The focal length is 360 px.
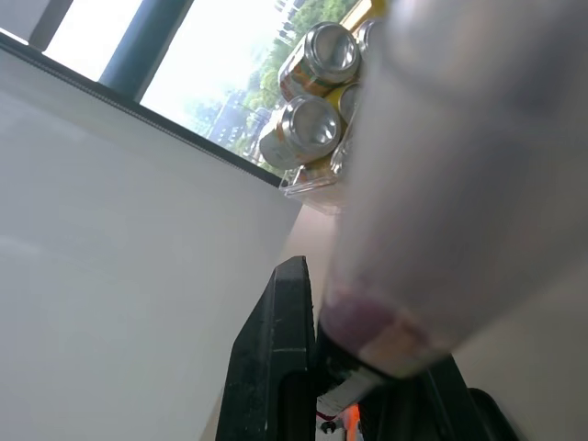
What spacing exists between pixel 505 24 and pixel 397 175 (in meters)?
0.027

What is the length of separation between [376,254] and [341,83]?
0.282m

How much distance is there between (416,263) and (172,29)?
866 mm

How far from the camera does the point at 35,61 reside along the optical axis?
2.167 ft

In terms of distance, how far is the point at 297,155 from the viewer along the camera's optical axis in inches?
13.57

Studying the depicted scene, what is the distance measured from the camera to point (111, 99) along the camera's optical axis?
0.663 meters

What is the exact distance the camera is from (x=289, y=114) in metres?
0.318

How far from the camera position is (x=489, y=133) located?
55mm

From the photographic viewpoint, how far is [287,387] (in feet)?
0.181

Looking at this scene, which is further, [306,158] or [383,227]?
[306,158]

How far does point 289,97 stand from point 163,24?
56.5cm

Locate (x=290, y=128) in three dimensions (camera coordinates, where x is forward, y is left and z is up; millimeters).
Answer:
(325, 3, 84)

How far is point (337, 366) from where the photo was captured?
0.202 ft

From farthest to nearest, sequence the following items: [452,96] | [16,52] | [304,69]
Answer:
[16,52], [304,69], [452,96]

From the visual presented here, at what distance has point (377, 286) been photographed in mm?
63

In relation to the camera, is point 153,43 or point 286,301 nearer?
point 286,301

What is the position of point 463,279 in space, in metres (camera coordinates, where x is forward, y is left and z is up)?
(0.060, -0.028, -0.010)

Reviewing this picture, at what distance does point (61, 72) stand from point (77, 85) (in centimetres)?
7.0

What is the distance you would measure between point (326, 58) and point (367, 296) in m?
0.294

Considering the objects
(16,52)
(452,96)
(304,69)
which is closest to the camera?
(452,96)

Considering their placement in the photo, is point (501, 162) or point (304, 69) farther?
point (304, 69)

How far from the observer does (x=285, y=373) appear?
2.17 inches

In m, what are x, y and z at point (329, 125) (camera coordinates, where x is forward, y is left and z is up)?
(0.313, -0.031, 0.083)
